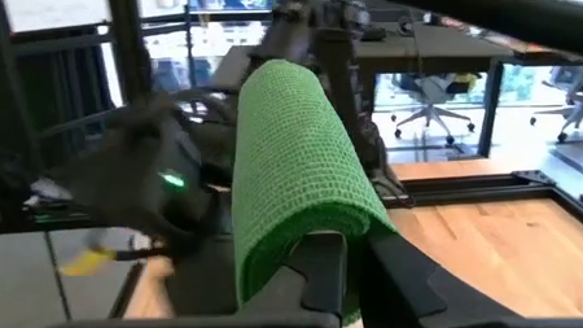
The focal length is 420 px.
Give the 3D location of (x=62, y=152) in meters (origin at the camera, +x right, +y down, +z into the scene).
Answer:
(-1.450, -0.075, 2.715)

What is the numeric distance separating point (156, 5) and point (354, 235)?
322.7cm

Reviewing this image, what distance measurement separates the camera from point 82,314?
61.03 inches

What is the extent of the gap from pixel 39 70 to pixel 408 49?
2.26 metres

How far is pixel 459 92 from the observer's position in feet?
9.87

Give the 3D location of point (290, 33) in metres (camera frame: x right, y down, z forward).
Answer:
(0.000, -0.127, 0.405)

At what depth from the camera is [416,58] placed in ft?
3.41

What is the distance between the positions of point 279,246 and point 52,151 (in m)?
2.92

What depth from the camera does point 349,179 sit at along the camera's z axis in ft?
0.32

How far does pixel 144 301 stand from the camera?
0.57 meters

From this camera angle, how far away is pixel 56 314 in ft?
5.15

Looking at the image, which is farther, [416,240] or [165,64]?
[165,64]

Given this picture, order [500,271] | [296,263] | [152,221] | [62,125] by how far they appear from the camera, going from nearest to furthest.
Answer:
[296,263] < [152,221] < [500,271] < [62,125]

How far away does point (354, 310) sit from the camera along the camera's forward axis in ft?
0.31

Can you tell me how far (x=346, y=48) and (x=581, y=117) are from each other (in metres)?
3.42

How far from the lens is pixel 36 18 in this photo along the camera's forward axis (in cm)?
229.3

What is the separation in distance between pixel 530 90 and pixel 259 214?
381.4 centimetres

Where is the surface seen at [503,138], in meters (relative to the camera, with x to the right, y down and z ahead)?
(1.621, -0.198, 3.121)

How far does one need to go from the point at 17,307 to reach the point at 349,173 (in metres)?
1.91

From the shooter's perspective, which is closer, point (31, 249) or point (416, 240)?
point (416, 240)

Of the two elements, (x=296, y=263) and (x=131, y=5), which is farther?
(x=131, y=5)

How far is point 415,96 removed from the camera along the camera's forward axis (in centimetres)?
319.4

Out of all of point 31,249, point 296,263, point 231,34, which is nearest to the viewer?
point 296,263
